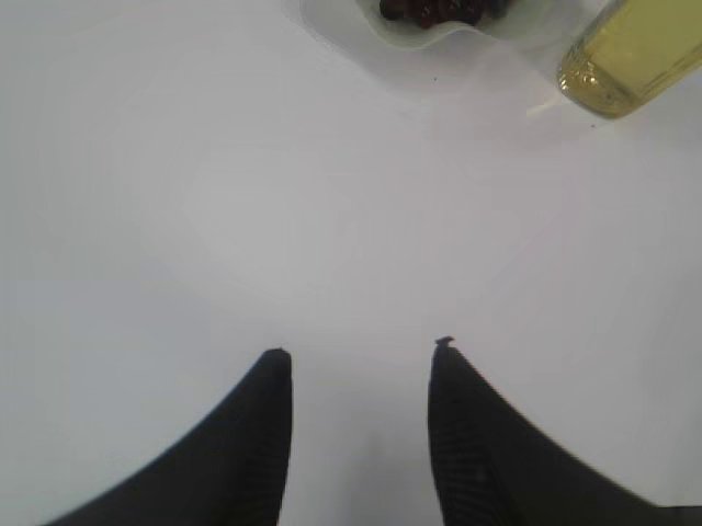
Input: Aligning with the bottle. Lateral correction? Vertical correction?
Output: Right 0.163 meters, up 0.068 meters
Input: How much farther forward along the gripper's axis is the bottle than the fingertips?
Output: 0.234 meters
